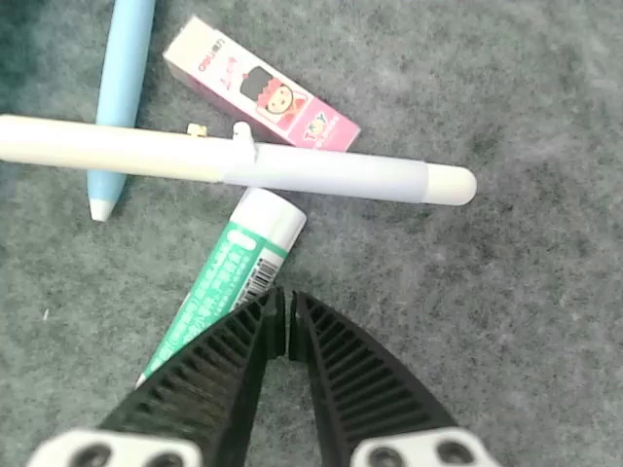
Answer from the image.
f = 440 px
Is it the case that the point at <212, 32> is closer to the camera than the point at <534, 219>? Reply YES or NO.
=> YES.
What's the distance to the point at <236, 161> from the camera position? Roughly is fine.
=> 0.11 metres.
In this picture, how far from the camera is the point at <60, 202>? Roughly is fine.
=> 0.13 metres.
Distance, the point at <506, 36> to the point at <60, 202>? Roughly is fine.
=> 0.16 metres.
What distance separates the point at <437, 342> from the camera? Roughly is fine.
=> 0.14 metres.
